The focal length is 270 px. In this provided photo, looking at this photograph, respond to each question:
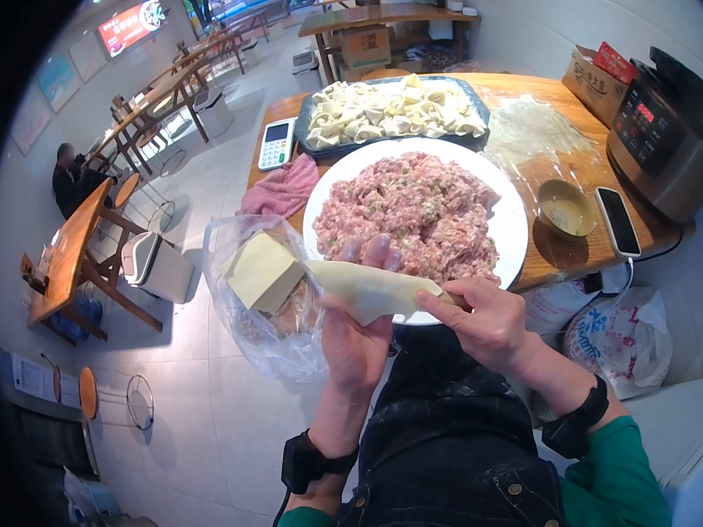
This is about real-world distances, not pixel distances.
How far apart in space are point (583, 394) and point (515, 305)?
0.501 feet

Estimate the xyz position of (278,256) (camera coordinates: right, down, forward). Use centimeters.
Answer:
(-10.8, -1.0, 39.2)

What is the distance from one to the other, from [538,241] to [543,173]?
18.2 centimetres

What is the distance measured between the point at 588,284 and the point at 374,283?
2.792 feet

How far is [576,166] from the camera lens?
0.428m

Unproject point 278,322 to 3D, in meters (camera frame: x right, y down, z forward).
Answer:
(-0.111, 0.087, 0.389)

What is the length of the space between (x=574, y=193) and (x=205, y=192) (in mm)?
2178

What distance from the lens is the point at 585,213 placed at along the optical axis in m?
0.332

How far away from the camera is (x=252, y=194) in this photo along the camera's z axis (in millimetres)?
460

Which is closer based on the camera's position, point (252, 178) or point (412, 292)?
point (412, 292)

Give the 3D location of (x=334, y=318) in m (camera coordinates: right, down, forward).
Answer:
(-0.015, 0.046, 0.223)

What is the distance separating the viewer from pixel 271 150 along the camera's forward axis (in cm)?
54.6

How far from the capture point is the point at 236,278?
15.29 inches

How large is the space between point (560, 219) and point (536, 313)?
59.8 cm

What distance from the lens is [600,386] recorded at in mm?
189

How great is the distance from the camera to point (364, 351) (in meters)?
0.256

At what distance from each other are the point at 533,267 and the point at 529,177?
0.206 meters

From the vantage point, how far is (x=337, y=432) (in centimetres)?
25.6

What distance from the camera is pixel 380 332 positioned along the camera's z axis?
26.5 cm
